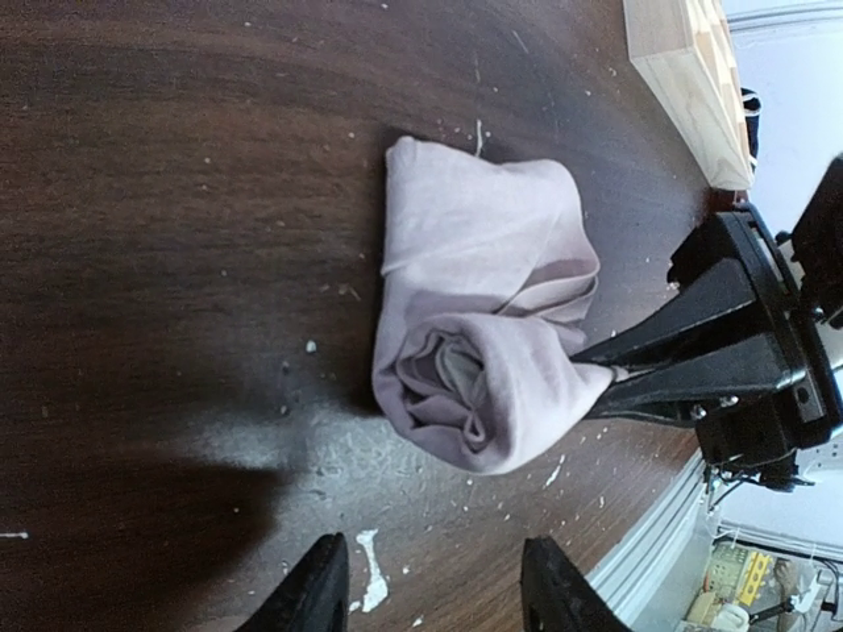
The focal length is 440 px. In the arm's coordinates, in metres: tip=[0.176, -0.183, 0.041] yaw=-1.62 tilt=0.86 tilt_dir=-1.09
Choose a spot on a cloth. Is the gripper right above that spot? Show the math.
Cloth: pixel (490, 260)
Spot straight below the gripper: (354, 508)
Gap right in the image: about 0.037 m
Gap up in the image: about 0.071 m
Image right, in the arm's axes = (cos(yaw), sin(yaw)) = (cos(-1.62), sin(-1.62)) = (-0.049, -0.999)
Image up, in the arm's axes = (-sin(yaw), cos(yaw)) = (0.999, -0.049)
Move = gap right * image right + gap up * image up = 0.037 * (-0.049, -0.999) + 0.071 * (0.999, -0.049) = (0.069, -0.040) m
New position = tip + move = (0.176, -0.183) + (0.069, -0.040) = (0.245, -0.223) m
Distance to move = sqrt(0.069^2 + (-0.040)^2) = 0.080 m
Lined up (within 0.02 m)? 0.080 >= 0.02, so no
